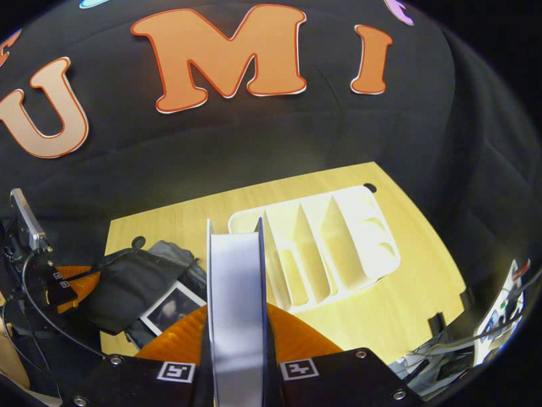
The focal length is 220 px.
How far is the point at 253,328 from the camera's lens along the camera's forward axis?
0.354 feet

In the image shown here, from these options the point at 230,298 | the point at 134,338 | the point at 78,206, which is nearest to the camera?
the point at 230,298

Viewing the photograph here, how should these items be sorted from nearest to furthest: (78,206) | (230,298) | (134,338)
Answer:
(230,298) → (134,338) → (78,206)

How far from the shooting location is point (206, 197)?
28.62 inches

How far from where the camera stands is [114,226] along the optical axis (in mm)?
634

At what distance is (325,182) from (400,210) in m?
0.310

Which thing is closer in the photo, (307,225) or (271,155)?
(307,225)

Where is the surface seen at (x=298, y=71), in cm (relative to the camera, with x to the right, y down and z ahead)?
(8.6, -36.6, 43.1)

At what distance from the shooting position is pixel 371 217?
0.469m

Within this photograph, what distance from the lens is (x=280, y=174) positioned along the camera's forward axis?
74.8cm

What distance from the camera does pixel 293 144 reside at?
644 mm

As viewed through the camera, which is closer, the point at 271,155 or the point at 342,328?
the point at 342,328

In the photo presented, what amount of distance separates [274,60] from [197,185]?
488mm

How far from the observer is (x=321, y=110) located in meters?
0.561

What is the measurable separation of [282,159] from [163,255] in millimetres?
492

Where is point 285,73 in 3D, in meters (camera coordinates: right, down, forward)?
(0.051, -0.352, 0.426)

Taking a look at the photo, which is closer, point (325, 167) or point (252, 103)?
point (252, 103)

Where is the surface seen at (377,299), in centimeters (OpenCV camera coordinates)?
(28.9, 26.5, 45.3)

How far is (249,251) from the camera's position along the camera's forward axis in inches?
5.38

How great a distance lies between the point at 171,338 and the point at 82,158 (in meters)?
0.603

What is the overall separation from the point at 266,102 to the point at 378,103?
15.73 inches

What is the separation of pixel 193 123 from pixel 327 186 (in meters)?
0.511

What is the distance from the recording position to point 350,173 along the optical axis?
806 millimetres
